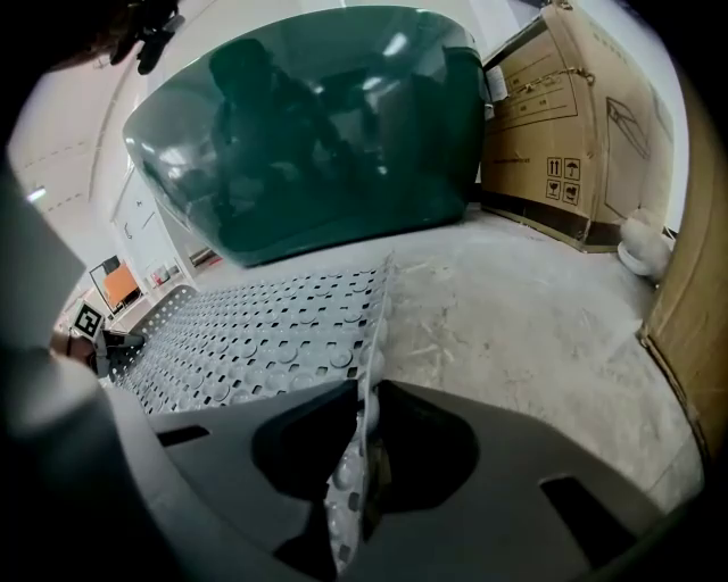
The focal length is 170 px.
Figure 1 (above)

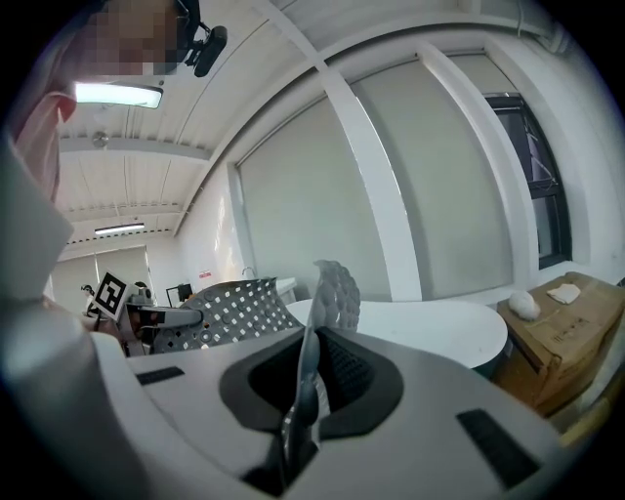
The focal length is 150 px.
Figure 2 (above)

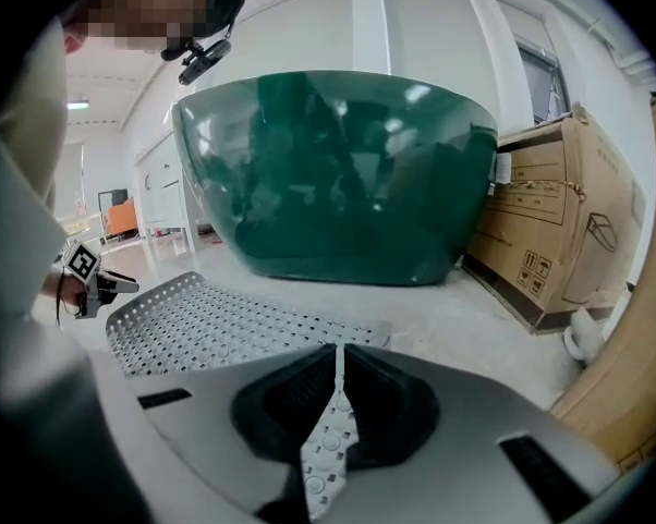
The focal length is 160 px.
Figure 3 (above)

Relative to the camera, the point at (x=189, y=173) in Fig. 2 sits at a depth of 180.1 cm.
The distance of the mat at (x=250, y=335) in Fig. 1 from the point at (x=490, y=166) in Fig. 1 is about 75.5 cm.
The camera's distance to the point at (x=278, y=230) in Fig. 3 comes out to 42.1 cm.
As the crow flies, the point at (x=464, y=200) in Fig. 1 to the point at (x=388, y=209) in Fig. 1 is 21.5 cm.
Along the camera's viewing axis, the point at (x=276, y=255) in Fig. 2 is 164.1 cm out.
